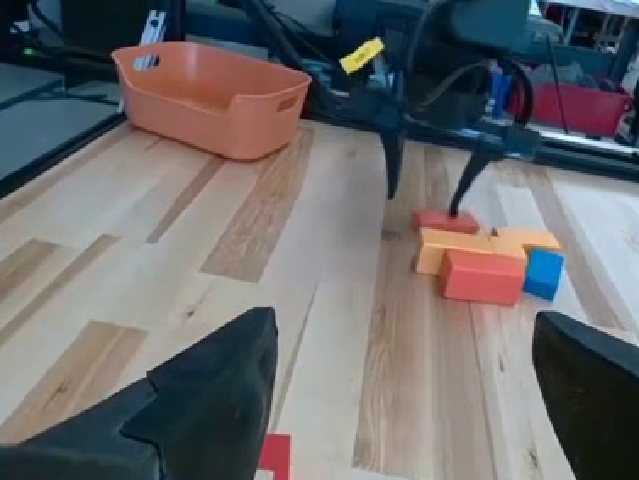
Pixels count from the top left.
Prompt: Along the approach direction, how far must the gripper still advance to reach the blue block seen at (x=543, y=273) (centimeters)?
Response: 33.4

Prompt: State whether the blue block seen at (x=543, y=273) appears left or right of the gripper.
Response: right

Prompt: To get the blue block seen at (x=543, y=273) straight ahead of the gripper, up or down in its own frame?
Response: down

